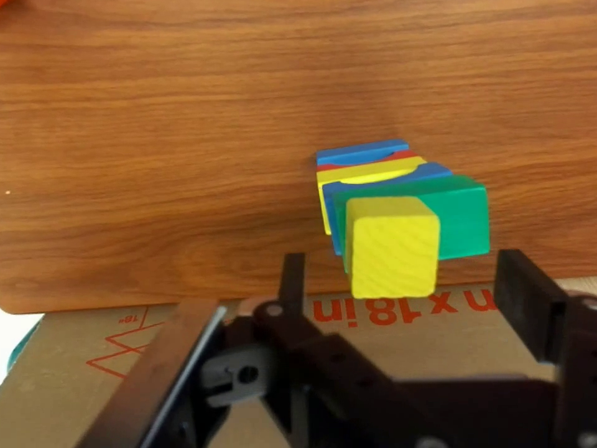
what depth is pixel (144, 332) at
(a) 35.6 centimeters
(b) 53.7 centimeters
(a)
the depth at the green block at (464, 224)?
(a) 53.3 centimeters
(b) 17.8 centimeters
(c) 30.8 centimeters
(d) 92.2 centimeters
(b)
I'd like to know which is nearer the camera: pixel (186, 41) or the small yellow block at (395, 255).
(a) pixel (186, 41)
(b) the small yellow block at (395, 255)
(b)
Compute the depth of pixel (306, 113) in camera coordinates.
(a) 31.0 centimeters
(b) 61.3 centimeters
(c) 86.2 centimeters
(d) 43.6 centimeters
(a)
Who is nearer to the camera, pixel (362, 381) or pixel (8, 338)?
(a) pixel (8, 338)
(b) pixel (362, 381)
(b)
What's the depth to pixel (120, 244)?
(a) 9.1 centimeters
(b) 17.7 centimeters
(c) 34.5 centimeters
(c)
